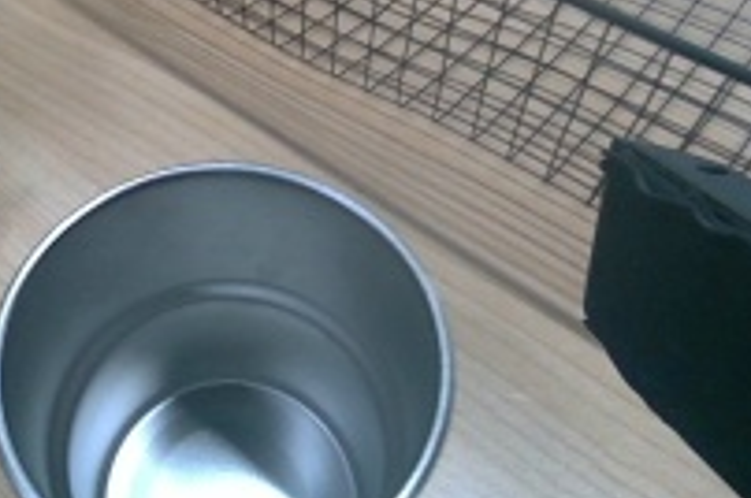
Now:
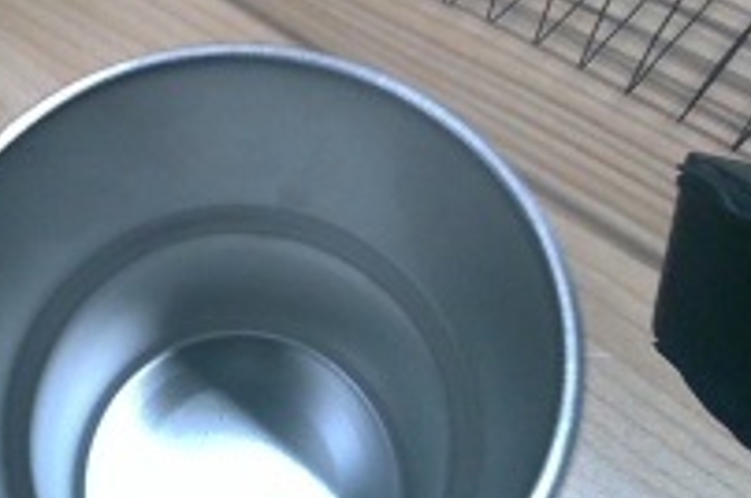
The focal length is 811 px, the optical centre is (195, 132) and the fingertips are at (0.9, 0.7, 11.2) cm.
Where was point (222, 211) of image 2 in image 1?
[213, 284]
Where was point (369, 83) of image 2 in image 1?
[316, 191]
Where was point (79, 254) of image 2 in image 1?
[107, 314]
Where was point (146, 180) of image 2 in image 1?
[158, 260]
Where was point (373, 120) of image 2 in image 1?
[322, 217]
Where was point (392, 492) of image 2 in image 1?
out of view
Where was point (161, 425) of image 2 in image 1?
[166, 456]
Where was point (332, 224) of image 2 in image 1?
[295, 292]
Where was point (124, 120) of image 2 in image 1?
[141, 217]
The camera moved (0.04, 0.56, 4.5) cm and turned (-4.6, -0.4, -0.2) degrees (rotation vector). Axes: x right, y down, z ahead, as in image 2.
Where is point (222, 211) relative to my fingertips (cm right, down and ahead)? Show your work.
Same point in image 1: (213, 284)
Lens distortion: small
Corrected for the turn = (213, 284) rotated by (4.6, 0.4, 0.2) degrees = (218, 218)
Shift in y = 218 - 211 = 7 px, too small to triangulate
Depth by eye ~ 14.3 cm
Right of the camera = (x - centre x) * depth / focal length = (222 - 195) * 14.3 / 811 = 0.5 cm
Down from the camera = (y - centre y) * depth / focal length = (211 - 132) * 14.3 / 811 = 1.4 cm
From the fingertips = (right, down, depth) - fingertips = (0.5, 1.4, 14.3) - (0.9, 0.7, 11.2) = (-0.4, 0.7, 3.1) cm
Between the fingers? no
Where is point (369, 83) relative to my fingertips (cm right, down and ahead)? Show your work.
Same point in image 1: (316, 191)
Lens distortion: small
Corrected for the turn = (316, 191) rotated by (4.6, 0.4, 0.2) degrees = (321, 126)
Shift in x = 321 - 369 = -48 px
Pixels from centre = 321 - 195 = 126 px
Depth = (focal length * move right - pixels from centre * move ahead) / shift = (811 * 0.04 - 126 * 4.5) / (-48) = (32.44 - 567) / (-48) = -534.56 / (-48) = 11.1 cm
Right of the camera = (x - centre x) * depth / focal length = (369 - 195) * 11.1 / 811 = 2.4 cm
Down from the camera = (y - centre y) * depth / focal length = (83 - 132) * 11.1 / 811 = -0.7 cm
From the fingertips = (right, down, depth) - fingertips = (2.4, -0.7, 11.1) - (0.9, 0.7, 11.2) = (1.5, -1.4, -0.1) cm
Between the fingers? maybe
